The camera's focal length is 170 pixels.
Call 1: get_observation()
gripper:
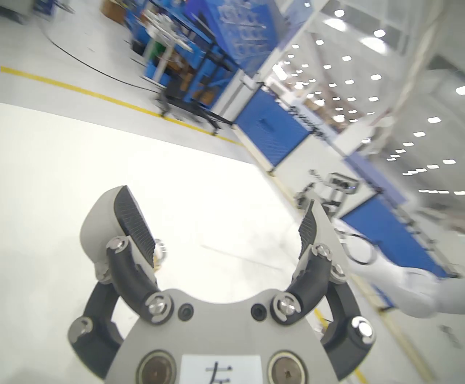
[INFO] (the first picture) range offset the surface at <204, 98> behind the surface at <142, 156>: 2.54 m.
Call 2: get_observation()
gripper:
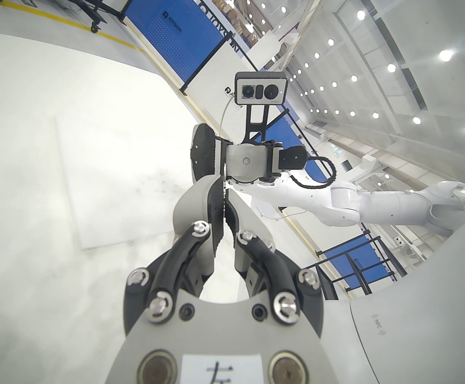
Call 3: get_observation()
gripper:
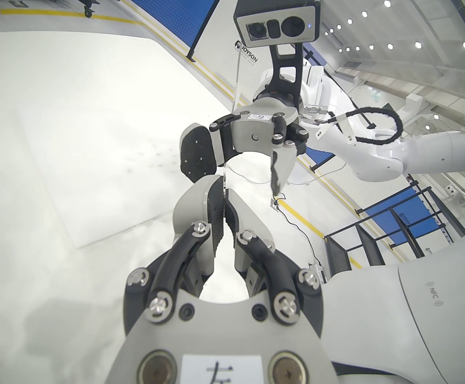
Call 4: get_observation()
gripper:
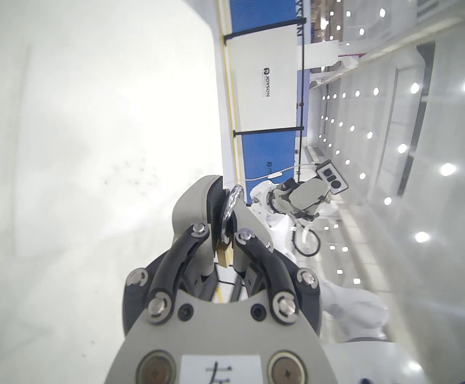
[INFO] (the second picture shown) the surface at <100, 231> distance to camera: 0.20 m.
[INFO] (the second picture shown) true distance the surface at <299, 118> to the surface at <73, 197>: 7.58 m.
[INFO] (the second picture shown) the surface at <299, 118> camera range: 6.56 m.
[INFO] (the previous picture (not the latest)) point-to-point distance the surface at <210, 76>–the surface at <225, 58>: 0.35 m.
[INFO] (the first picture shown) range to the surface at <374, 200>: 2.53 m.
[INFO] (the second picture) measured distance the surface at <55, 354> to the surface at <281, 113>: 3.17 m.
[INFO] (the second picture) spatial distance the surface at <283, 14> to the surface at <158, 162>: 7.37 m.
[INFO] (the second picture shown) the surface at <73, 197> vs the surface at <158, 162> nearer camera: The surface at <73, 197>.
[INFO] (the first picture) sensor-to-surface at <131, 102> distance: 1.85 m.
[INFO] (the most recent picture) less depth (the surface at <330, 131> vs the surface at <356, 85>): The surface at <356, 85>.
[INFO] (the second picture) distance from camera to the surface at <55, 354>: 0.12 m.
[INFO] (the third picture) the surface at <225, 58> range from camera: 2.52 m.
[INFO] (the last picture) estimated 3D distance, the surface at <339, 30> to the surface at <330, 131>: 3.74 m.
